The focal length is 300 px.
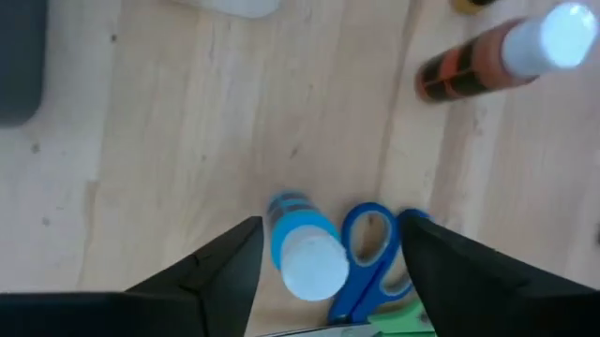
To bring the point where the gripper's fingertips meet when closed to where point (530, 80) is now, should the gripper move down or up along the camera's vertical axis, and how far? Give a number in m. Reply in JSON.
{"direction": "up", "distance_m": 0.064}

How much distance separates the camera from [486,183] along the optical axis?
9.60 inches

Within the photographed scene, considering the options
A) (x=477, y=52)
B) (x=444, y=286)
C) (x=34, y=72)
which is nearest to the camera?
(x=444, y=286)

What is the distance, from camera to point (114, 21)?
0.191 meters

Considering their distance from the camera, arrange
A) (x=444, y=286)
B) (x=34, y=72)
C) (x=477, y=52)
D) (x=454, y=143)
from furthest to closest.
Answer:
(x=454, y=143), (x=34, y=72), (x=477, y=52), (x=444, y=286)

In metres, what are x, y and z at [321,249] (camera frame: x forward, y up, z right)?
(0.124, -0.032, 0.008)

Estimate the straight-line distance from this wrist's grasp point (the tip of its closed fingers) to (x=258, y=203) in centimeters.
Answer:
11.5

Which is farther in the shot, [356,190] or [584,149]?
[584,149]

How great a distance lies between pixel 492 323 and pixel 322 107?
0.575 ft

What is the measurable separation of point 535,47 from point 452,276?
118 millimetres

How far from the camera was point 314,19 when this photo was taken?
0.691ft

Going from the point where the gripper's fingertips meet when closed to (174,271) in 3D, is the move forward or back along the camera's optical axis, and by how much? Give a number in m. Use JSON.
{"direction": "back", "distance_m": 0.044}

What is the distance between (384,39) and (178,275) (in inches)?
8.42

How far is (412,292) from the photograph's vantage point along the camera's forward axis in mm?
235

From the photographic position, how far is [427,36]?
0.225 m

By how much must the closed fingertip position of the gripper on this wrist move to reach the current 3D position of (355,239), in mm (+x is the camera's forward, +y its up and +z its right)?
(121, -32, 30)

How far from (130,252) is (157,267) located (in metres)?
0.020

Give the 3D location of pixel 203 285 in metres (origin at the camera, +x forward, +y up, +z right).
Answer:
(0.060, -0.023, -0.020)

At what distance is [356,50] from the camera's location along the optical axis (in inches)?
8.55

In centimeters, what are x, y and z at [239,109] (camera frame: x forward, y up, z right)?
(20.9, 4.3, -4.3)

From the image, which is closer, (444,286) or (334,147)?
(444,286)

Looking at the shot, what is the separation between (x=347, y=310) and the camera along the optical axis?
0.223 meters

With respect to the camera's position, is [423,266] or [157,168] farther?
[157,168]

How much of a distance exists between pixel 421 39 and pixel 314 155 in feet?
0.386

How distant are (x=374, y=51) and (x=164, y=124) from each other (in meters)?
0.155

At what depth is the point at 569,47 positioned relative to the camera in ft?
0.431

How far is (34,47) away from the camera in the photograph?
185 millimetres
